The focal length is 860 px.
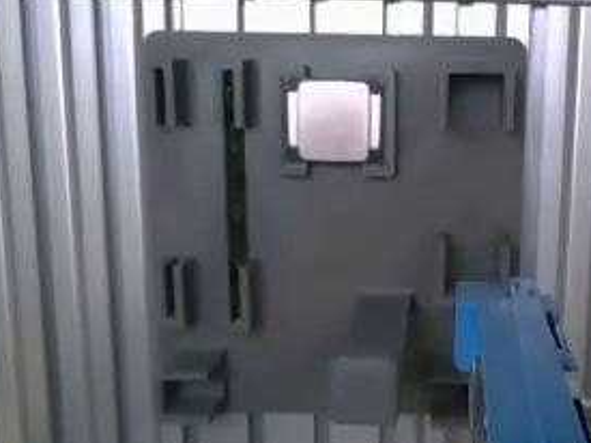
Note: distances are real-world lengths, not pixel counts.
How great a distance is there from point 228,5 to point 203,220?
0.117 metres

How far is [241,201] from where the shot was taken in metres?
0.480

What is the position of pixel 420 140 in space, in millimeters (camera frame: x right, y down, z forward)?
(68, -44, 461)

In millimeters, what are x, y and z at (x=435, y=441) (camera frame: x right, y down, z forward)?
(82, 130, 492)

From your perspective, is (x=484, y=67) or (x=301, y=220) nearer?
(x=484, y=67)

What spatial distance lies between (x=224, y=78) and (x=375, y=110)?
0.080 metres

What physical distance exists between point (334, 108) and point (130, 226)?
13.5cm

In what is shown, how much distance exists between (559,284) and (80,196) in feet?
0.894

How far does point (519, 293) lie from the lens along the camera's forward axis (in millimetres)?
235

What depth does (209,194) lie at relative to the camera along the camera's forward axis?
480mm

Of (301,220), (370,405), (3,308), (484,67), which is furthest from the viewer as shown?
(3,308)

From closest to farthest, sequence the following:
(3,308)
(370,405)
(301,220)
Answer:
(370,405) < (301,220) < (3,308)

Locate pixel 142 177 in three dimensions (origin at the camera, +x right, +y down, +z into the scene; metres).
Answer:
(-0.081, -0.024, 0.491)

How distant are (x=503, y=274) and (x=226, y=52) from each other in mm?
192

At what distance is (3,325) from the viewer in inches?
20.34

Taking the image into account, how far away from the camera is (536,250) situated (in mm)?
468

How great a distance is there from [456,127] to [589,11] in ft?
0.317

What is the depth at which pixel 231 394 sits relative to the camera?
497 millimetres

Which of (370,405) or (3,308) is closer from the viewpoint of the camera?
(370,405)

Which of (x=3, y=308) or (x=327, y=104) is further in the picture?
(x=3, y=308)

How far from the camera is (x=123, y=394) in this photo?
0.514 meters

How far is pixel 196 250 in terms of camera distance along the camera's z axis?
1.594 feet

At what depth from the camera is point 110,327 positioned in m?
0.509
